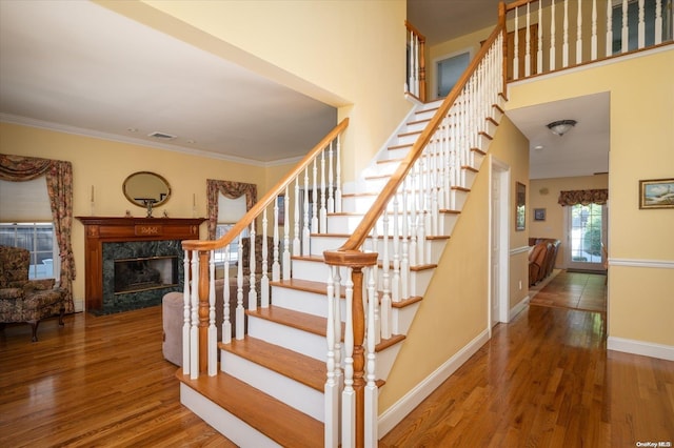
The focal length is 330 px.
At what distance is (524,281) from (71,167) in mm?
7062

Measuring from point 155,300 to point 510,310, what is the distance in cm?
548

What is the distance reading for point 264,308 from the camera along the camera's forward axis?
8.86 ft

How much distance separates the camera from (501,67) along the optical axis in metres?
3.86

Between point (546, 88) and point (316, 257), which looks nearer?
point (316, 257)

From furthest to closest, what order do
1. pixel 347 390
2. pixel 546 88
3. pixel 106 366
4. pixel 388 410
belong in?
pixel 546 88
pixel 106 366
pixel 388 410
pixel 347 390

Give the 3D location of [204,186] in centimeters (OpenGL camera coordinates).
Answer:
(-265, 75, -654)

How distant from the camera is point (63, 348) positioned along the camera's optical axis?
345cm

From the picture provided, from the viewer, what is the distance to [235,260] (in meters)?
7.10

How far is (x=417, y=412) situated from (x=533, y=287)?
18.2ft

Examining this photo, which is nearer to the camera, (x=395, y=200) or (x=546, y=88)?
(x=395, y=200)

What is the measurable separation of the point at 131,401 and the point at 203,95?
9.90ft

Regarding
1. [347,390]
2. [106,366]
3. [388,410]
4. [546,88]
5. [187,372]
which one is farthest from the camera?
[546,88]

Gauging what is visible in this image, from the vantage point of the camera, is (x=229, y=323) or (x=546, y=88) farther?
(x=546, y=88)

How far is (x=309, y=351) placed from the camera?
220cm

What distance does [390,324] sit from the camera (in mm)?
2057

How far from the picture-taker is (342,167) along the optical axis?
141 inches

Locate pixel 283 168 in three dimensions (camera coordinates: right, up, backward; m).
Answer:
(-1.21, 1.26, -7.42)

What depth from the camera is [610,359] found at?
3037 mm

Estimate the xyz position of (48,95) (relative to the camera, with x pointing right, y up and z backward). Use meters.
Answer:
(-3.18, 1.42, -3.60)

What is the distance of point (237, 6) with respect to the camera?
225 centimetres

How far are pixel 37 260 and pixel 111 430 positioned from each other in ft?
13.1

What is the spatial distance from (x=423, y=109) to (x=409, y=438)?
13.1 feet
